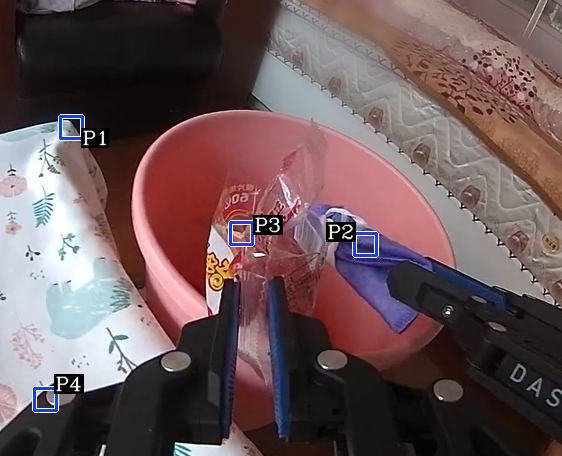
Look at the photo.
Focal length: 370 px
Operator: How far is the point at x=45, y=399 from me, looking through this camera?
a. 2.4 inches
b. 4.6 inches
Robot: a.
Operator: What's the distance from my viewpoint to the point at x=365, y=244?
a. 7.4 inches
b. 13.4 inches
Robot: a.
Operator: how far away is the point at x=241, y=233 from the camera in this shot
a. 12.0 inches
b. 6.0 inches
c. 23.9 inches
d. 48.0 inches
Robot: b.
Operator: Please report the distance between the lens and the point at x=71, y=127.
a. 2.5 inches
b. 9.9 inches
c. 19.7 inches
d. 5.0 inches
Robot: b.
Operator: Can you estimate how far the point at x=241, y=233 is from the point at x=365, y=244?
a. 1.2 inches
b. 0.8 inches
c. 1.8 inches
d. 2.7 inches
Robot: d.
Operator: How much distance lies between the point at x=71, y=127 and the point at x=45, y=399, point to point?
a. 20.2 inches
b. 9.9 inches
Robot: b.
